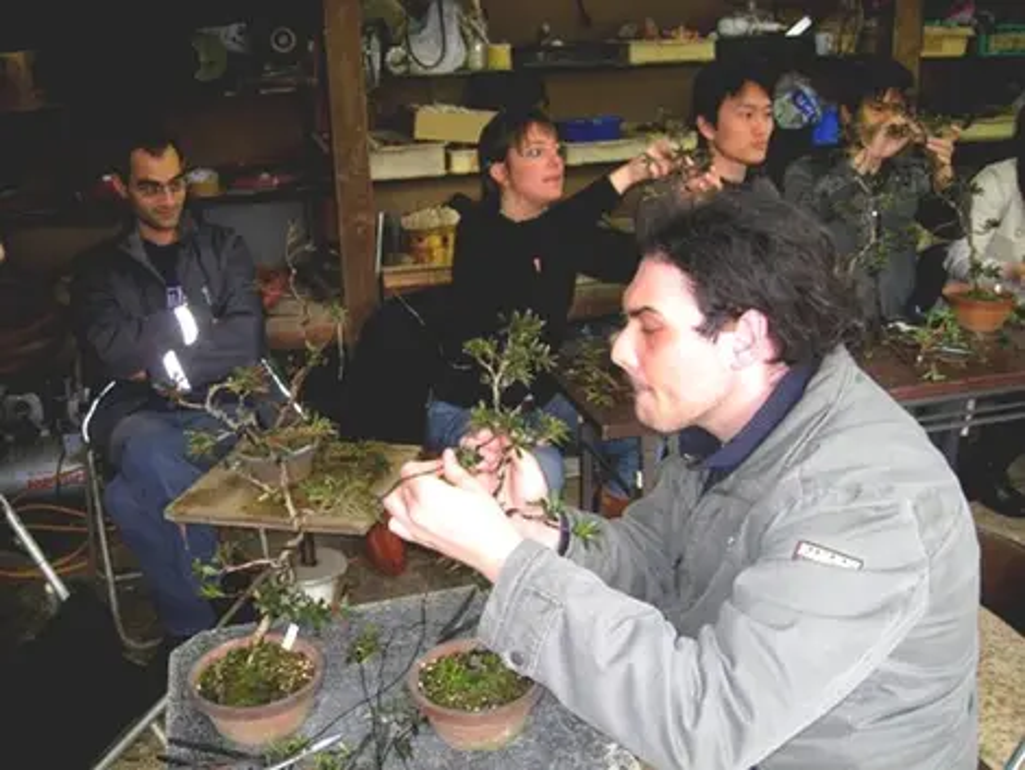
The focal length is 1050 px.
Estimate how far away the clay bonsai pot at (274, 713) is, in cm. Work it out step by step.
Endpoints: (188, 678), (322, 678)
Real size ≈ 19.9 cm
Apparent size = 322 - 188 = 134 px
Distance from the camera = focal length × real size / apparent size = 1050 × 19.9 / 134 = 155.9 cm
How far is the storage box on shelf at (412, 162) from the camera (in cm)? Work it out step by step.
Endpoints: (369, 164), (445, 159)
Real size ≈ 34.1 cm
Apparent size = √((445 - 369)² + (164 - 159)²) = 76 px
Distance from the camera = focal length × real size / apparent size = 1050 × 34.1 / 76 = 471.1 cm
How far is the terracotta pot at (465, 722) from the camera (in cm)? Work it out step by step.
Endpoints: (420, 657), (518, 734)
Real size ≈ 17.9 cm
Apparent size = √((518 - 420)² + (734 - 657)²) = 125 px
Distance from the camera = focal length × real size / apparent size = 1050 × 17.9 / 125 = 150.4 cm
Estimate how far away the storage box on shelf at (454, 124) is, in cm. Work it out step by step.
Endpoints: (413, 109), (494, 116)
Real size ≈ 36.4 cm
Apparent size = √((494 - 413)² + (116 - 109)²) = 81 px
Distance from the camera = focal length × real size / apparent size = 1050 × 36.4 / 81 = 471.9 cm
